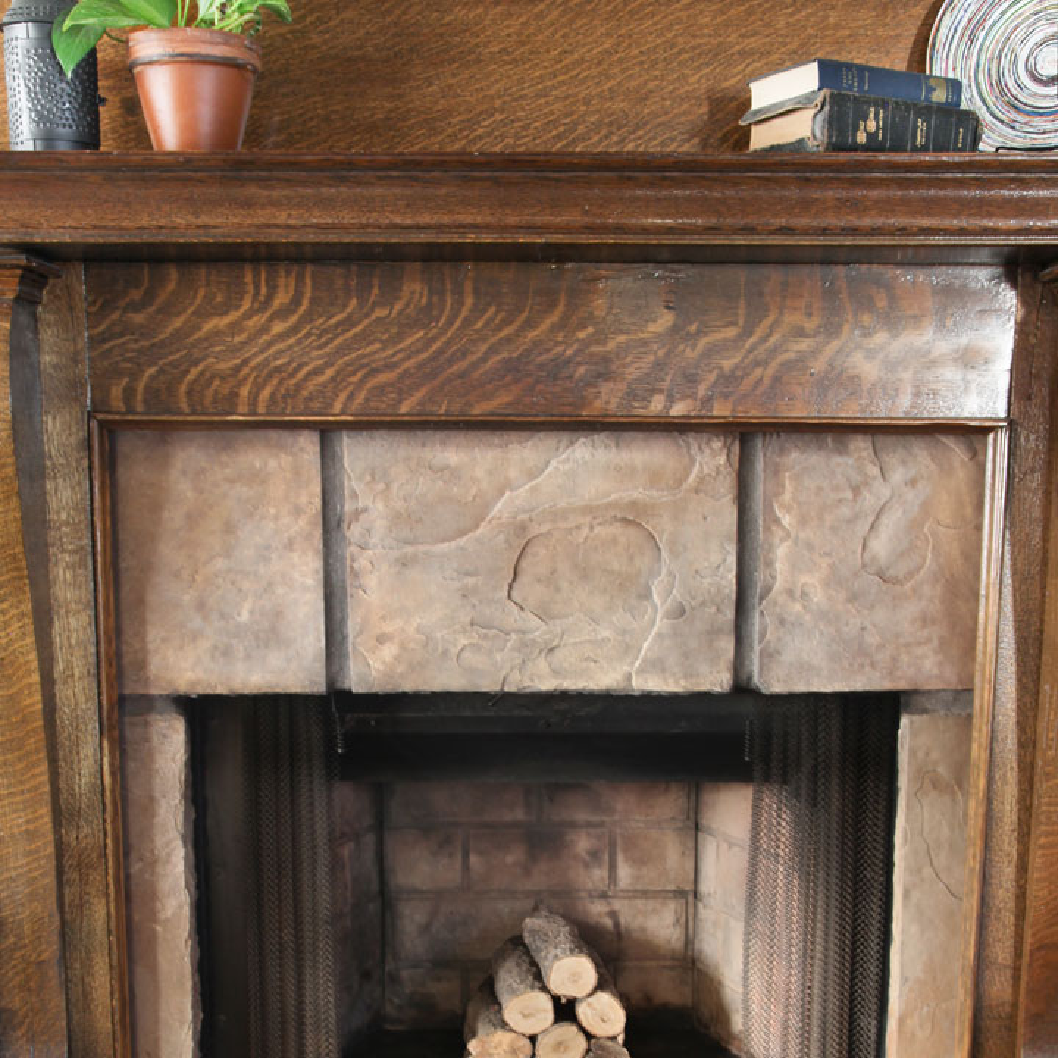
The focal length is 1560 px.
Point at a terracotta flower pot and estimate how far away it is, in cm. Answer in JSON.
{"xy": [194, 85], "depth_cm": 164.8}
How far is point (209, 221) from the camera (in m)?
1.612
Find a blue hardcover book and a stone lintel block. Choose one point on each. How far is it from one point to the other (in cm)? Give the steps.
Blue hardcover book: pixel (850, 83), depth ~ 169.4 cm
Stone lintel block: pixel (541, 560), depth ~ 182.1 cm
Difference across the image ~ 61.9 cm
Depth difference = 182.1 - 169.4 = 12.7 cm
Straight-line distance = sqrt(difference across the image**2 + depth difference**2) = sqrt(61.9**2 + 12.7**2) = 63.2 cm
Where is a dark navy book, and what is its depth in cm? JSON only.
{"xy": [867, 127], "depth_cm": 167.6}
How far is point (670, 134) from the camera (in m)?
1.854
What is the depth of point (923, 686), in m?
1.835
